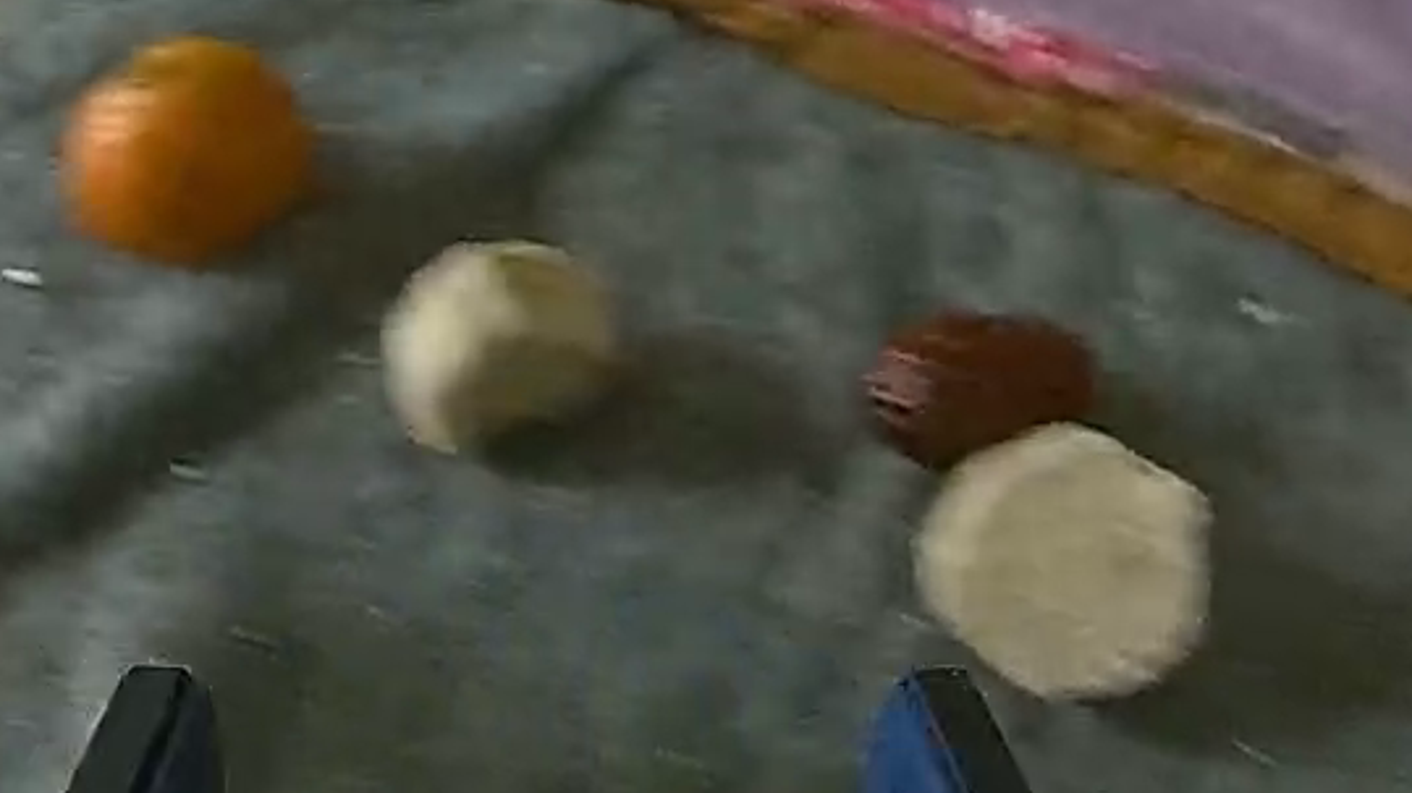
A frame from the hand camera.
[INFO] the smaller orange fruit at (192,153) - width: 1.4 inches.
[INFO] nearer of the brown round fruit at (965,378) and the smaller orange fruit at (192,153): The brown round fruit.
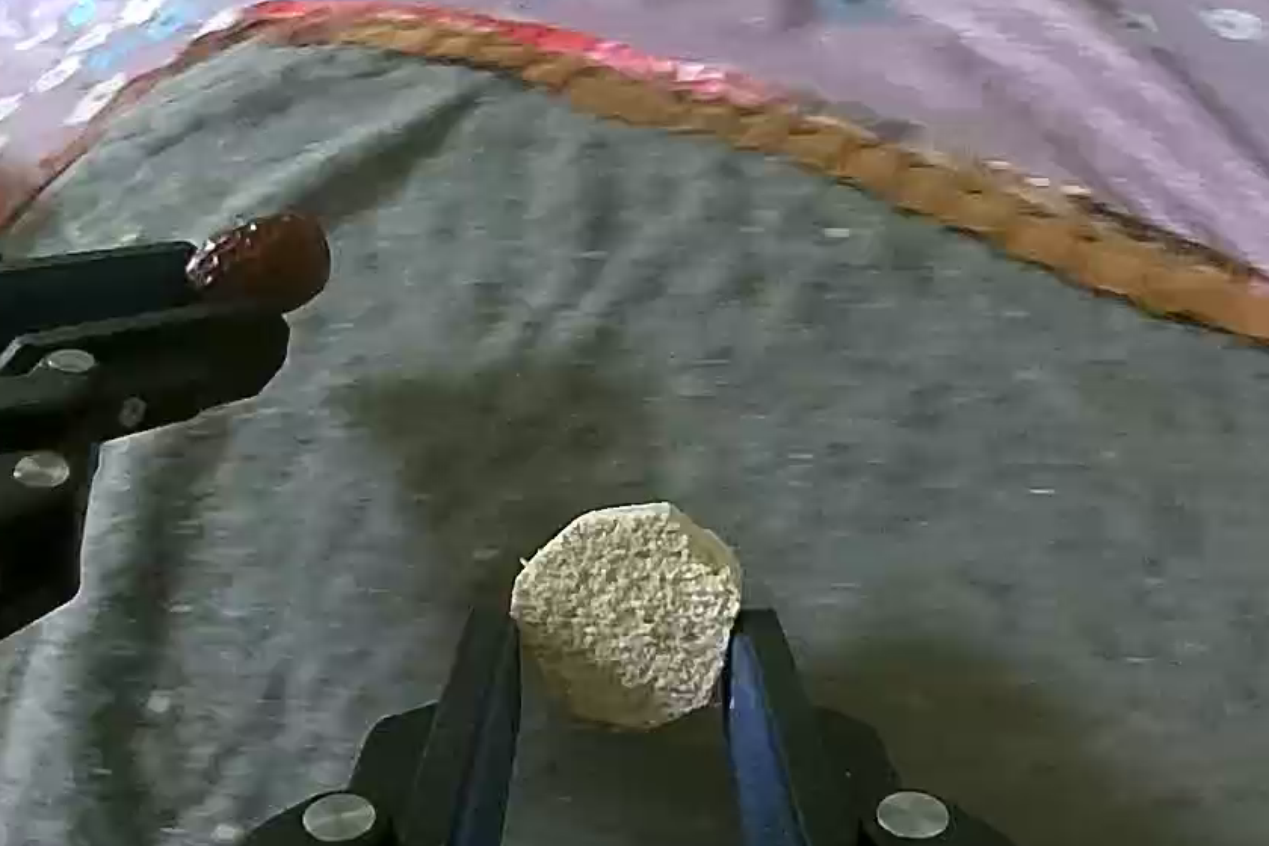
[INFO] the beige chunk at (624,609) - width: 1.2 inches.
